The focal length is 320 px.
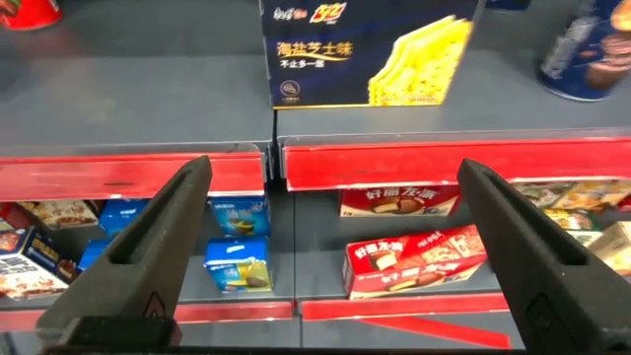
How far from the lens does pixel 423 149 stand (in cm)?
25.1

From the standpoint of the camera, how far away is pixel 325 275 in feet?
1.87

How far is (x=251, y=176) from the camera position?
0.845 feet

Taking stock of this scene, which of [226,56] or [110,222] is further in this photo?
[110,222]

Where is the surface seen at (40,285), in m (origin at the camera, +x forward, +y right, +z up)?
(0.514, -0.440, -0.178)

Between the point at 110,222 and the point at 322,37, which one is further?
the point at 110,222

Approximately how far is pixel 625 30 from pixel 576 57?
0.03 metres

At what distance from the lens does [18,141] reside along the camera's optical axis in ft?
0.79

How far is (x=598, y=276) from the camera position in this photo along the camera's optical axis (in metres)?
0.07

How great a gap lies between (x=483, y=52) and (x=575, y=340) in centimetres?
32.7

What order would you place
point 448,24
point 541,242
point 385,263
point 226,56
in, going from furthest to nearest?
point 385,263 > point 226,56 > point 448,24 > point 541,242

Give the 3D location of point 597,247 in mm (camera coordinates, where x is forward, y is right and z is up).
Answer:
(527, 474, -119)

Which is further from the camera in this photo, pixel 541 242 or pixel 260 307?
pixel 260 307

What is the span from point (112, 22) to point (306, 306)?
1.609ft

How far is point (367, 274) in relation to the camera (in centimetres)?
47.3

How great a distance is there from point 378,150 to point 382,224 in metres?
0.41

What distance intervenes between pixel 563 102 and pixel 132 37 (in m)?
0.42

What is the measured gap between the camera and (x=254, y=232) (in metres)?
0.58

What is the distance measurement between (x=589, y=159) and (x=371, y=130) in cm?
18.3

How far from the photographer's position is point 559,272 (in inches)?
2.86

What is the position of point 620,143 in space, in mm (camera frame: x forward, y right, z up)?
(256, 248, 26)

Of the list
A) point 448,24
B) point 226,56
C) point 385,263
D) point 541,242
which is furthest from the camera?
point 385,263

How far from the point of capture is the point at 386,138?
25.1cm
